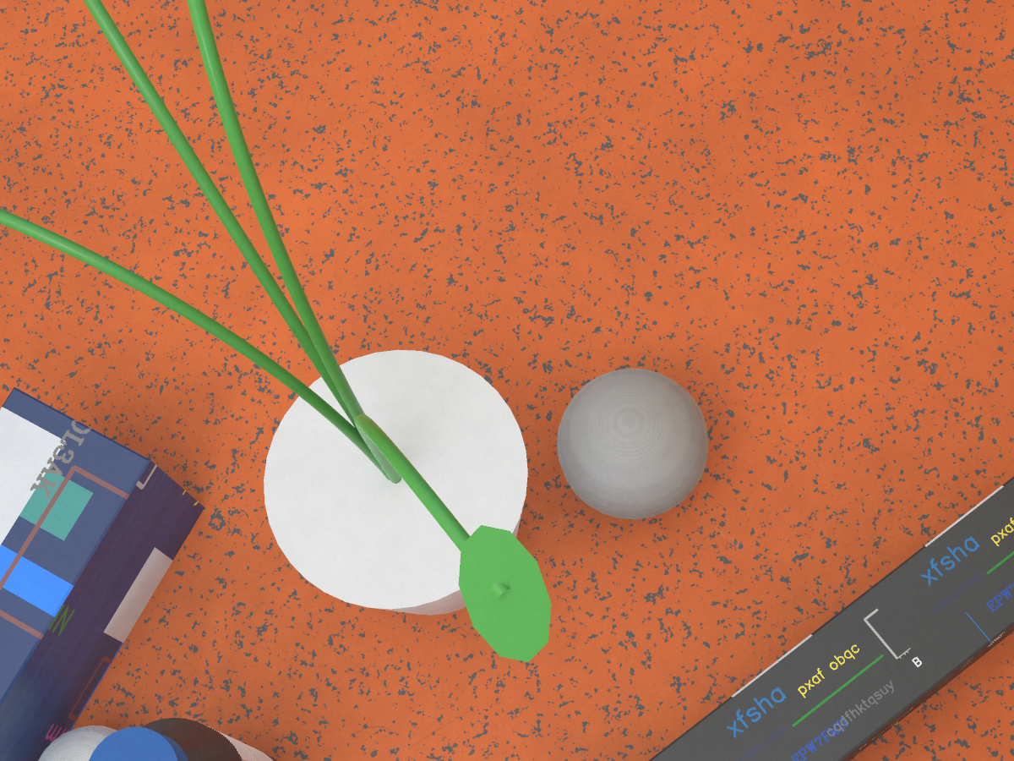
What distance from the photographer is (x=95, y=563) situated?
0.64m

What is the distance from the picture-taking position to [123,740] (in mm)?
556

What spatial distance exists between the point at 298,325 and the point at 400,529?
0.11 metres

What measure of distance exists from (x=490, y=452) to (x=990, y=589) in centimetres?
18.2

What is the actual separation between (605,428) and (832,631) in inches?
4.24

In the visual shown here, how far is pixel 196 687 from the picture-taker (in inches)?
27.18

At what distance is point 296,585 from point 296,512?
8.6 centimetres

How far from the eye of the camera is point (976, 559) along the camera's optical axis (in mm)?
630

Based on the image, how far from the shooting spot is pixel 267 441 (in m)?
0.72

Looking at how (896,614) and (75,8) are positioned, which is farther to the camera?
(75,8)

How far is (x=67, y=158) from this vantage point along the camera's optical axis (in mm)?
771

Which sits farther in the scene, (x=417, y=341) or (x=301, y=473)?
(x=417, y=341)

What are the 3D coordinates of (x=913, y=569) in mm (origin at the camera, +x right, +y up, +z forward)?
(144, -67, 632)

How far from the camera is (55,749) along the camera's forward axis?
651 millimetres

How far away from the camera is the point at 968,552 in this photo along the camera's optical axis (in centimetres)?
63.2

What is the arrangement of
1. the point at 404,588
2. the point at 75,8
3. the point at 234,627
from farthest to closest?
the point at 75,8
the point at 234,627
the point at 404,588

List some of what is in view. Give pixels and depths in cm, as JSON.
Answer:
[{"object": "ball", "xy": [632, 444], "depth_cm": 64.2}]

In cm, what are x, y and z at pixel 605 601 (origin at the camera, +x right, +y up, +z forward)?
(3.8, -8.4, 68.2)
